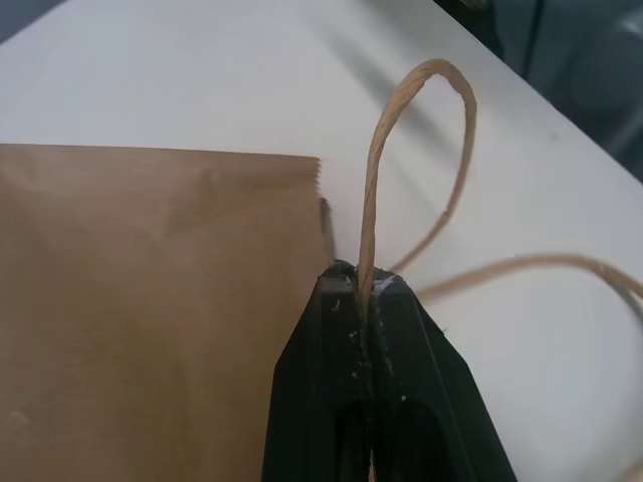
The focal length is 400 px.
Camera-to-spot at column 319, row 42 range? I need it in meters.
Around 0.233 m
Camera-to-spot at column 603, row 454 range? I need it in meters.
Around 0.109 m
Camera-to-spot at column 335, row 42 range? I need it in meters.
Around 0.228 m
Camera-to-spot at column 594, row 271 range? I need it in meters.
Around 0.130 m
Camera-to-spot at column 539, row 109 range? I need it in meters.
Around 0.166 m
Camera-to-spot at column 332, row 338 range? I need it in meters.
Around 0.067 m
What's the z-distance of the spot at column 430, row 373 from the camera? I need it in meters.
Around 0.061 m
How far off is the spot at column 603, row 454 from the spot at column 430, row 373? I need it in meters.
Around 0.087 m
